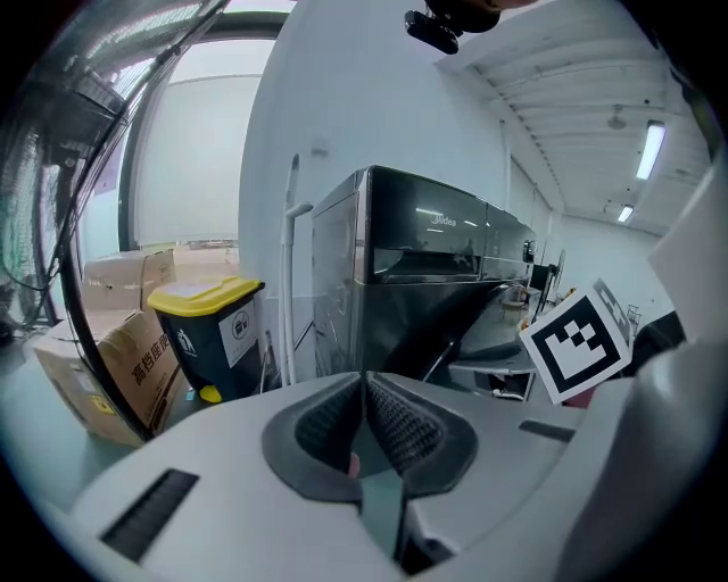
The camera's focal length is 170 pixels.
Question: Distance of the spot at (238,305) from the lens, in inches? Round it.
Answer: 25 in

Question: How far away from the viewer does the spot at (400,183) sit, in inches? Round it.
Answer: 7 in

Question: I want the one farther from the camera, the spot at (337,126) or the spot at (502,165).
Answer: the spot at (502,165)

Question: Q: distance between the spot at (441,158) and the spot at (495,175), in inches? Round it.
Answer: 37 in

Question: How much is the distance from the spot at (337,126) to the spot at (400,183), in inches? Round it.
Answer: 39 in

Question: What distance is the spot at (241,241) from the camera at, in inches? Round it.
Answer: 29 in

Question: How far is the spot at (441,158) from where the picture was taken, in inches? Round it.
Answer: 43 in

